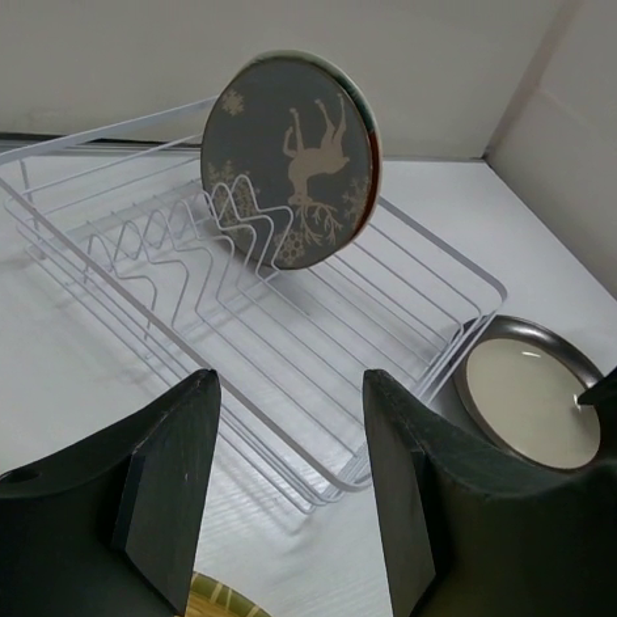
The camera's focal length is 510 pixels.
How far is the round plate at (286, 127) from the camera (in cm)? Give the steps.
True size ≈ 20.7 cm
Edges: (236, 76), (338, 249)
Size in the image = √((338 - 236)² + (249 - 76)²) = 201 px
Distance from the camera = focal length × true size / size in the image = 510 × 20.7 / 201 = 52.5 cm
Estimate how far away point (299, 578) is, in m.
0.393
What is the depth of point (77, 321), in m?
0.476
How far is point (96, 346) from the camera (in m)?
0.465
